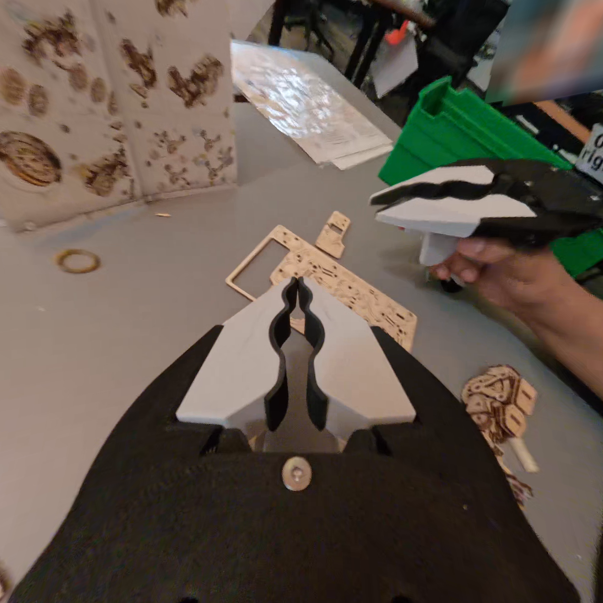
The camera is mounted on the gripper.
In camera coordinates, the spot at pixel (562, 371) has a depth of 300 millimeters.
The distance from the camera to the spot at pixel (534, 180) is 188 millimeters.
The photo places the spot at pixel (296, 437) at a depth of 162 millimeters.
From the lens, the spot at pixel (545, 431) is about 242 millimeters away.
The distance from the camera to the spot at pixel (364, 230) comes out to 300 millimeters.
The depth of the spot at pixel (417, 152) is 326 millimeters.
